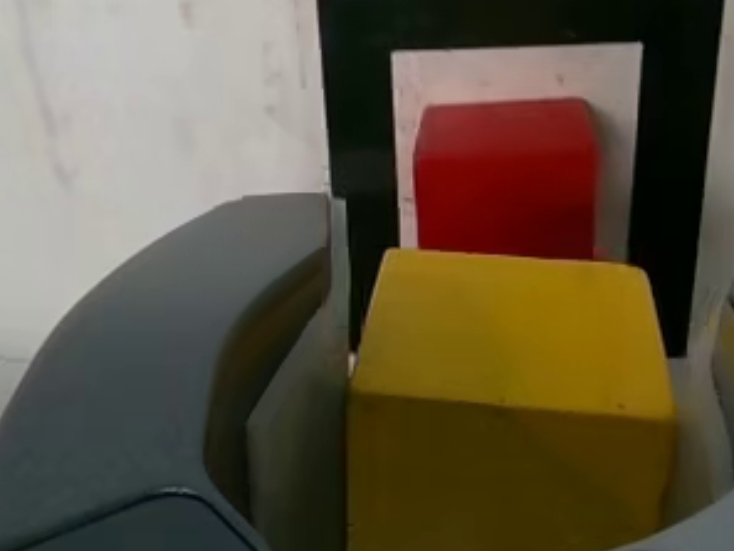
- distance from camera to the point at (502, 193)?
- 21.9 cm
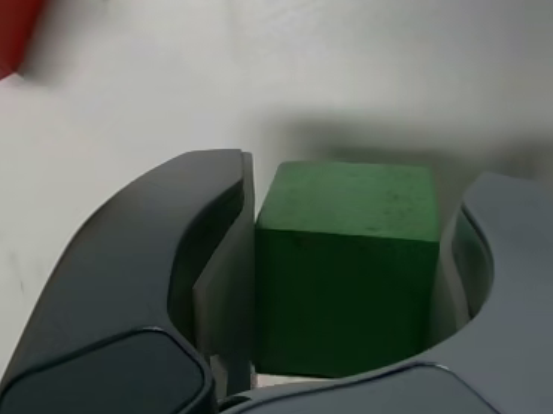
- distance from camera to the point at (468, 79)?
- 17.6 cm
